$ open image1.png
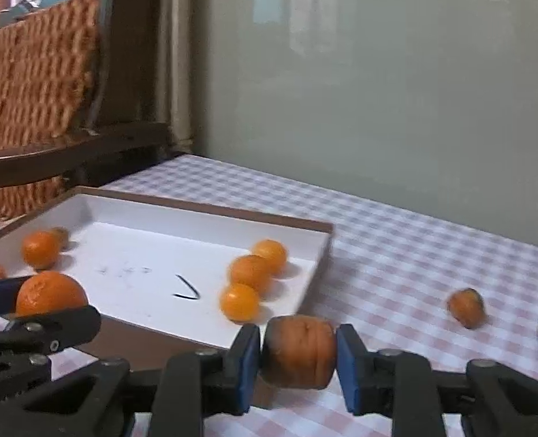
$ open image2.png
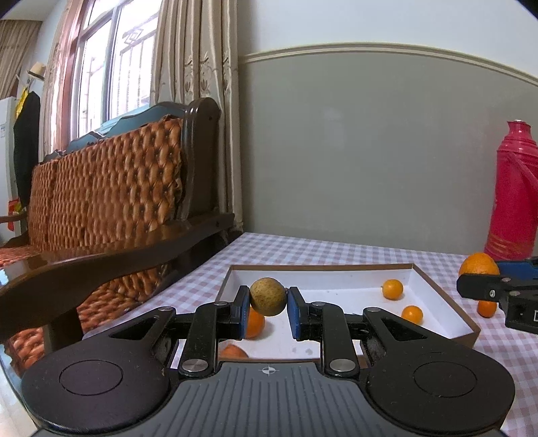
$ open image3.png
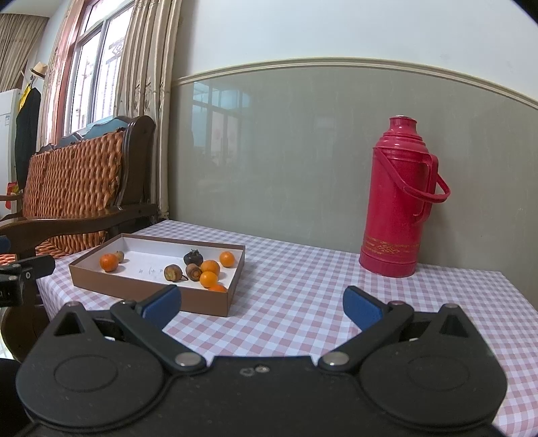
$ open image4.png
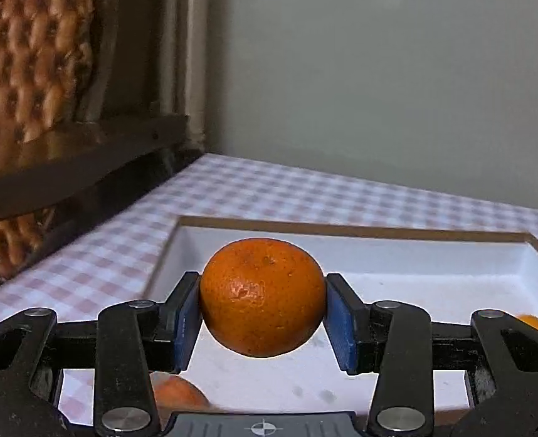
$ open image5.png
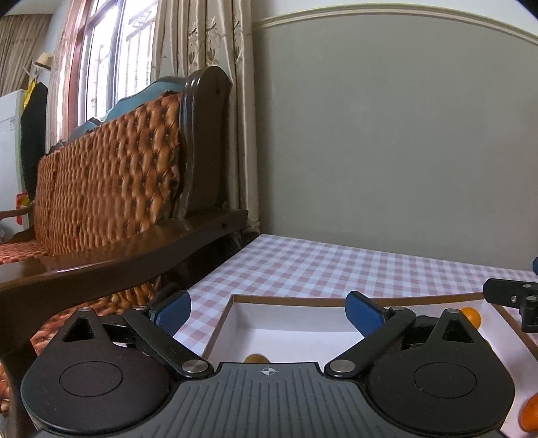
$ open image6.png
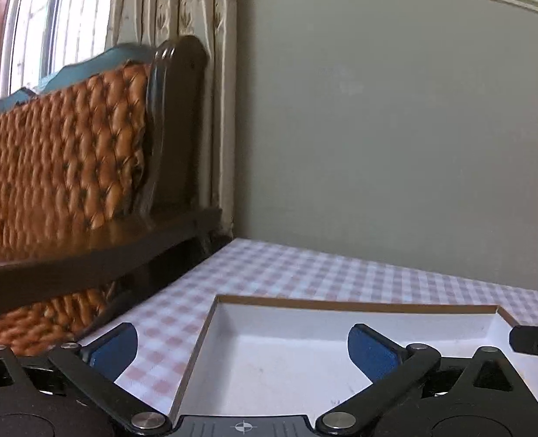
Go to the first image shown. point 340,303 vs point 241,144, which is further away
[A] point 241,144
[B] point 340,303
[A] point 241,144
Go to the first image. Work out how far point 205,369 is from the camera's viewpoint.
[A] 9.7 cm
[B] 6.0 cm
[A] 9.7 cm
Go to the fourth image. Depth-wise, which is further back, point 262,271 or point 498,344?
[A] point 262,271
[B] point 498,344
[A] point 262,271
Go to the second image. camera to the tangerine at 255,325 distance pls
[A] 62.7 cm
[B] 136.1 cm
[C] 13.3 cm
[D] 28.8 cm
[D] 28.8 cm
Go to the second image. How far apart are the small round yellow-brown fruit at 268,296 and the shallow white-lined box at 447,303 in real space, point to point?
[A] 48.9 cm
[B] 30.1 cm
[B] 30.1 cm
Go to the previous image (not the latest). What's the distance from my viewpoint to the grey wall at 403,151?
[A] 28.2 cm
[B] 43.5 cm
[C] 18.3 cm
[B] 43.5 cm
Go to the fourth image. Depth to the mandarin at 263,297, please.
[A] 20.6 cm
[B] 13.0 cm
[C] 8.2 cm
[B] 13.0 cm
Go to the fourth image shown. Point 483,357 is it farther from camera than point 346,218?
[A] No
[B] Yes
[A] No
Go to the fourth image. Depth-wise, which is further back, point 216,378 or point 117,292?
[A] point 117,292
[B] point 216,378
[A] point 117,292
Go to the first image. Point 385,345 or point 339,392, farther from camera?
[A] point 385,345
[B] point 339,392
[A] point 385,345
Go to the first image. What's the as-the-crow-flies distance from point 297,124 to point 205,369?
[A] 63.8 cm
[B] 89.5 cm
[A] 63.8 cm
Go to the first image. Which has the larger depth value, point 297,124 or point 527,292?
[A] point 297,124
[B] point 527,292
[A] point 297,124
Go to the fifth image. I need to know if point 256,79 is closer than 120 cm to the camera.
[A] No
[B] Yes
[B] Yes
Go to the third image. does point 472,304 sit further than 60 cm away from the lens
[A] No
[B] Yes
[A] No
